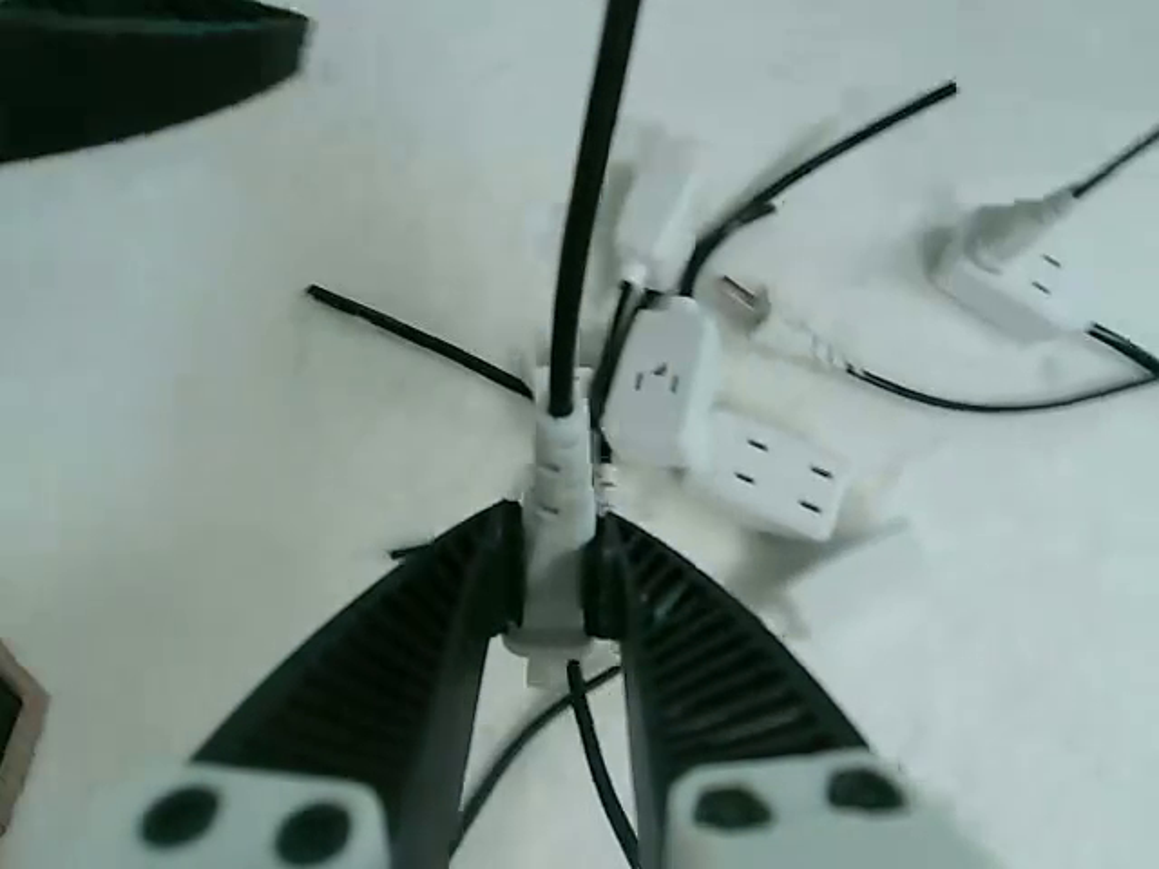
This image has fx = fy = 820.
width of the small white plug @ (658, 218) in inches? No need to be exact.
That'd be about 1 inch.
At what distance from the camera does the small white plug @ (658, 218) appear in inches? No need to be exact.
Its depth is about 12 inches.
